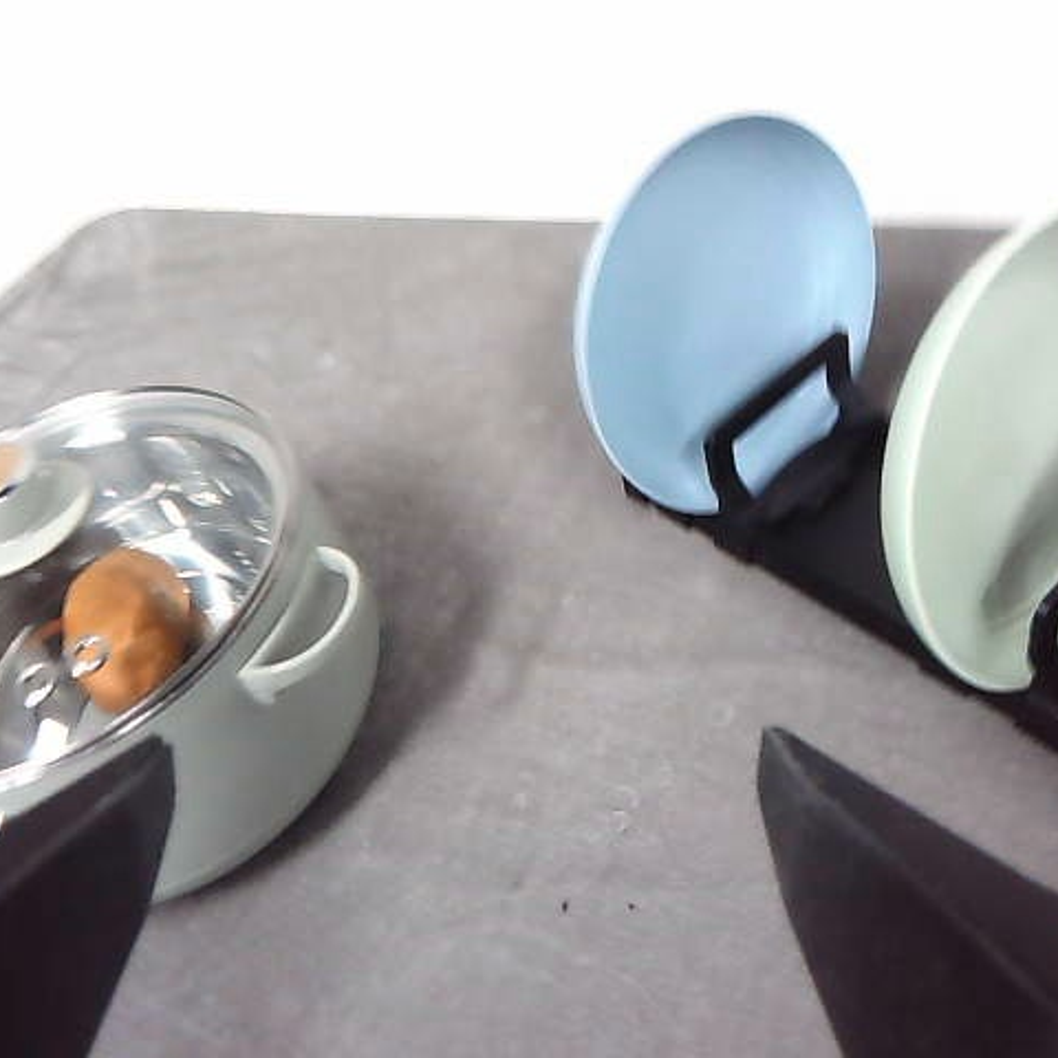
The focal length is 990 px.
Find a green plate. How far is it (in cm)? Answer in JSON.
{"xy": [1021, 441], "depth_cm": 42.7}
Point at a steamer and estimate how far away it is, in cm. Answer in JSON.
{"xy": [104, 660], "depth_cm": 48.2}
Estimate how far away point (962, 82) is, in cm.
62.3
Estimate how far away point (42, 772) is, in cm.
39.3
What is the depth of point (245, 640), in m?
0.418
